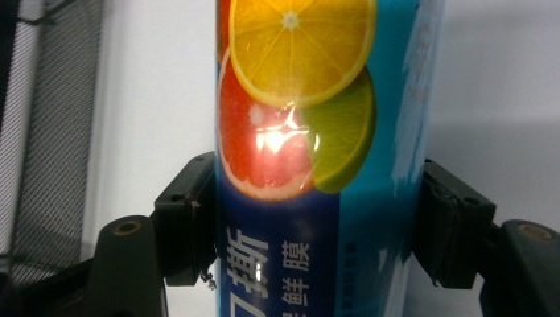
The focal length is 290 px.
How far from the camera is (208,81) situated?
0.733ft

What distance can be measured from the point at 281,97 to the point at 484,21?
141 millimetres

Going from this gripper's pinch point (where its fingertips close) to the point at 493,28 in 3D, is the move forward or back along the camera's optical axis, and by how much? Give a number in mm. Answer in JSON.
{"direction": "forward", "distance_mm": 25}

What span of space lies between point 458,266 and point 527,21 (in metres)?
0.129

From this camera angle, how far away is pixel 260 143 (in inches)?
2.33

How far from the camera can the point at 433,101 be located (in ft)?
0.481

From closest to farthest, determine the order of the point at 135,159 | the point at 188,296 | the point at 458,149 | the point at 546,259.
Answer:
the point at 546,259, the point at 458,149, the point at 188,296, the point at 135,159

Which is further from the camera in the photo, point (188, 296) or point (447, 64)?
point (188, 296)

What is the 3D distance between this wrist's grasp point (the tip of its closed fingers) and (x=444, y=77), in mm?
94

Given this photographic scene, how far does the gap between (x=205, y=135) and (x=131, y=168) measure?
0.293ft

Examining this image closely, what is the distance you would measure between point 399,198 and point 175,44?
0.798 ft

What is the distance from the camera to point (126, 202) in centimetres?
25.5

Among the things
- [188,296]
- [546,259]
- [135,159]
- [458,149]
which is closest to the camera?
[546,259]

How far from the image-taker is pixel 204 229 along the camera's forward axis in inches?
2.86

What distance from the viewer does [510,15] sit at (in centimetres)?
13.4

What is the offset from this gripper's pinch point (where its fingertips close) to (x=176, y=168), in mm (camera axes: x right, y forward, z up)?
(-91, 117, -2)

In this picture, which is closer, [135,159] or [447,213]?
[447,213]

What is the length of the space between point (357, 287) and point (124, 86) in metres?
0.287

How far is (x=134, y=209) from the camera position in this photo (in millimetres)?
249

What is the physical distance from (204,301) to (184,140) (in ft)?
0.396

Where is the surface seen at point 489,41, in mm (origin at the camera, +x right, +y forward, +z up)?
(101, 137, 56)

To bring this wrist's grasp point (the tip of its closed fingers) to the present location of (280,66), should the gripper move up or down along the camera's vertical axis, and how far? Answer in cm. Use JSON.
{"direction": "up", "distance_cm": 2.4}

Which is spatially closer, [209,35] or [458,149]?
[458,149]

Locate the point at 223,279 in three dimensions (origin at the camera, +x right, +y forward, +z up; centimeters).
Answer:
(-1.4, 7.2, -3.1)

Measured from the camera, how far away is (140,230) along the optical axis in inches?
2.43

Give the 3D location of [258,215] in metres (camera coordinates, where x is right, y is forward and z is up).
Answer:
(-0.005, 0.061, -0.012)

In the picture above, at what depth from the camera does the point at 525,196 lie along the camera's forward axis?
4.90 inches
